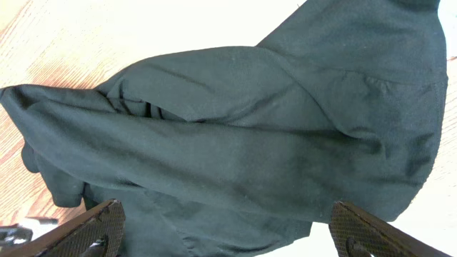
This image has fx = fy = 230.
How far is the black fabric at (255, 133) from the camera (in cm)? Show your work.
Real size ≈ 51.6 cm
Edges: (49, 187), (446, 85)
Apparent size = √((446 − 49)² + (187 − 85)²) = 410 px
Distance from the camera = focal length × real size / apparent size = 230 × 51.6 / 410 = 28.9 cm
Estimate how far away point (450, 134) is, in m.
0.248
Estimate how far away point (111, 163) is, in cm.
29.8
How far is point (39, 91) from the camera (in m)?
0.312
